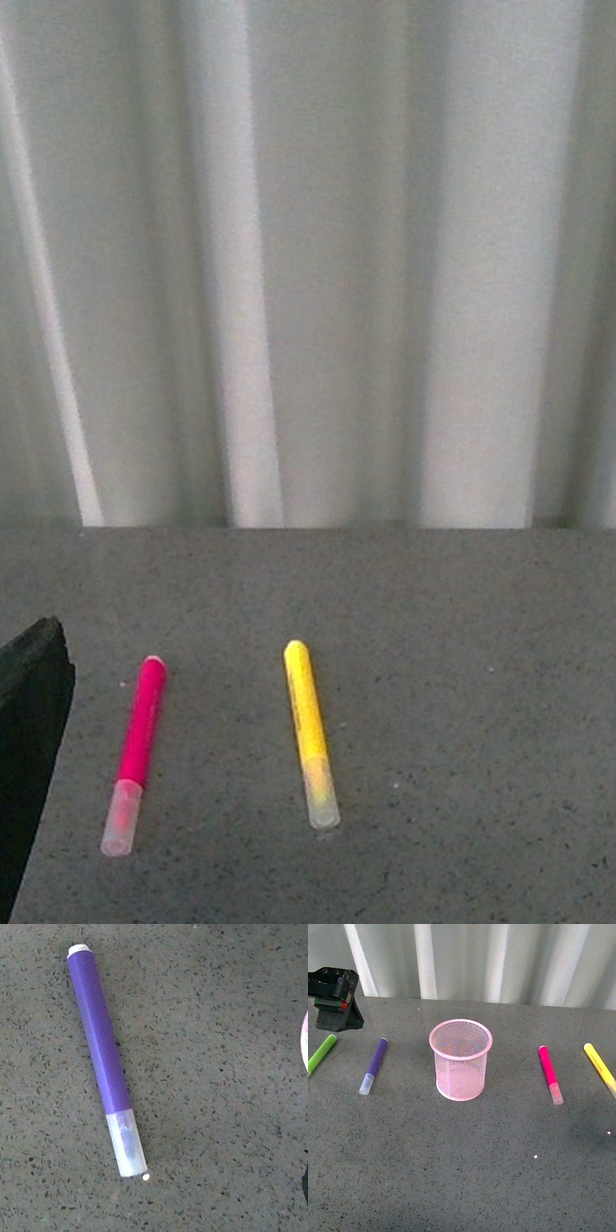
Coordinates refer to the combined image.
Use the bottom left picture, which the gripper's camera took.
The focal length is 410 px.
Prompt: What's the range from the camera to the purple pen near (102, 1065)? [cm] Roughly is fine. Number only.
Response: 22

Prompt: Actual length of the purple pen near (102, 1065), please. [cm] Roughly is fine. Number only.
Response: 13

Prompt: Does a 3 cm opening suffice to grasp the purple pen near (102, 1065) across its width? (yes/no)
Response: Yes

